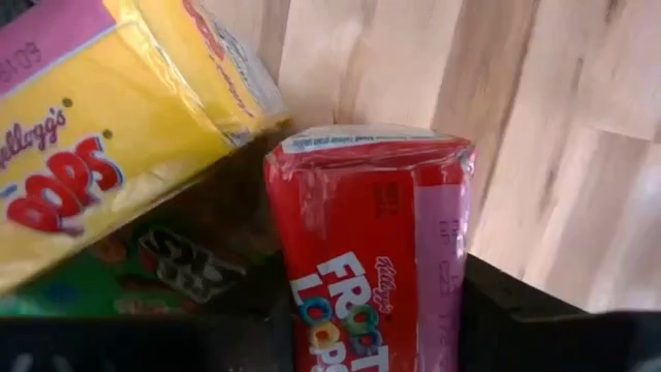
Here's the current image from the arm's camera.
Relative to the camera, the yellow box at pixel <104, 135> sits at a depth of 0.06 metres.
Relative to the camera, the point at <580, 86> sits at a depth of 0.19 metres.
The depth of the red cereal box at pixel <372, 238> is 0.07 metres.
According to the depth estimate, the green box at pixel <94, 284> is 0.09 metres from the camera.
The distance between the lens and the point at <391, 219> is 0.07 metres.
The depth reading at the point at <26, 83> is 0.06 metres.
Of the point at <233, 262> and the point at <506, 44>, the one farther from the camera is the point at <506, 44>.
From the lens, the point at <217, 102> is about 0.07 metres away.
